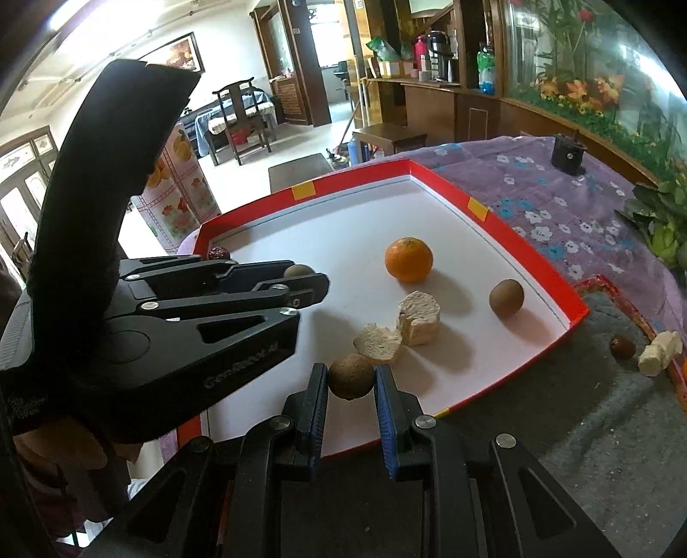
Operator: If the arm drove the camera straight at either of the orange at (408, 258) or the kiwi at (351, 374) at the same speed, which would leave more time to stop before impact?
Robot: the orange
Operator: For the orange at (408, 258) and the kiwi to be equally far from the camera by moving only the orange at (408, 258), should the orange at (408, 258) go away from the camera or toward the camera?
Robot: toward the camera
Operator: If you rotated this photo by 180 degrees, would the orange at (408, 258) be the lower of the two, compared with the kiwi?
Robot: yes
